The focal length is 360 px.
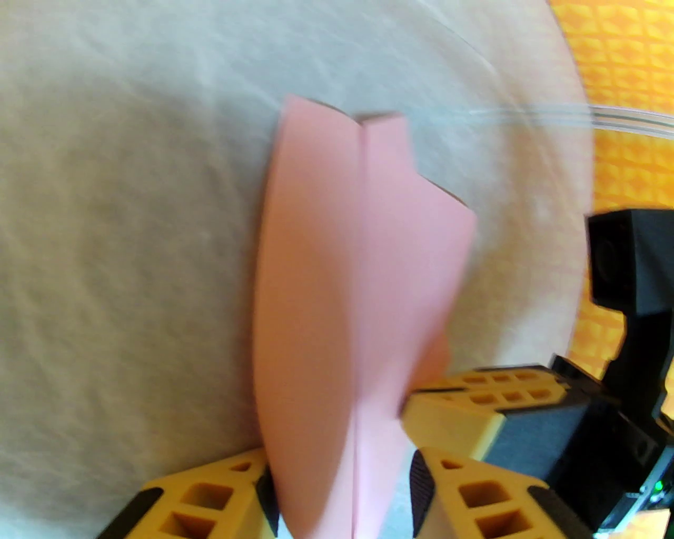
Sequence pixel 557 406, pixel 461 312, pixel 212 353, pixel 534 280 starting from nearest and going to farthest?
pixel 212 353 → pixel 557 406 → pixel 461 312 → pixel 534 280

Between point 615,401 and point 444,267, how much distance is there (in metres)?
0.092

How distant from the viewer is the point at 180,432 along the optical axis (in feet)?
0.236

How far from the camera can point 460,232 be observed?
0.449 feet

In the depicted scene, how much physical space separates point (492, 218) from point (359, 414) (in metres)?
0.111

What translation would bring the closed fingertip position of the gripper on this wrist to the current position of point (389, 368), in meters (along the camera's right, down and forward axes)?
(0.023, -0.017, 0.026)

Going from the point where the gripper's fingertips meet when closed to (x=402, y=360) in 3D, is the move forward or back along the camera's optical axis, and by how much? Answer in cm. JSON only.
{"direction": "forward", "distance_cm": 3.1}

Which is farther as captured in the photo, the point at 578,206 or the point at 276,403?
the point at 578,206

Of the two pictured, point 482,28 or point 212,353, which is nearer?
point 212,353

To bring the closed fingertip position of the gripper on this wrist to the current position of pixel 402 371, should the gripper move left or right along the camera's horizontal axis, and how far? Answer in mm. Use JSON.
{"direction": "right", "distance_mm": 29}

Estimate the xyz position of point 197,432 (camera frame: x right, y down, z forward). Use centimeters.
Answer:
(-3.3, 3.6, 7.5)

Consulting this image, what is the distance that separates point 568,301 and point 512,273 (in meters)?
0.263

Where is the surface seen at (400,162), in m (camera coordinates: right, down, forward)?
(0.020, -0.037, 0.104)

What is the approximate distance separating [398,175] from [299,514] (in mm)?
110

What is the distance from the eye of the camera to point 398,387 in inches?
4.91

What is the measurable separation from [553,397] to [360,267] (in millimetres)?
87

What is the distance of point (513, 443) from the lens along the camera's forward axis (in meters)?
0.099

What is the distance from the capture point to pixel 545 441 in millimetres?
97

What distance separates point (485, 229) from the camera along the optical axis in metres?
0.155

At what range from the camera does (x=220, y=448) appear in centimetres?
8.0

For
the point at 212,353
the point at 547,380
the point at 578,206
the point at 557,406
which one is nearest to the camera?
the point at 212,353

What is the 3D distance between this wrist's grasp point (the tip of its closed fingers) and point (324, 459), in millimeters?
10

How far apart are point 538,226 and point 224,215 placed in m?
0.224

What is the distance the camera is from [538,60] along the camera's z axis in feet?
0.654

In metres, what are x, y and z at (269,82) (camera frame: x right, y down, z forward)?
(-0.015, -0.046, 0.070)

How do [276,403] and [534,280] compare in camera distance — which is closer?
[276,403]

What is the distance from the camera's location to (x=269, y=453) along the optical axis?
83 mm
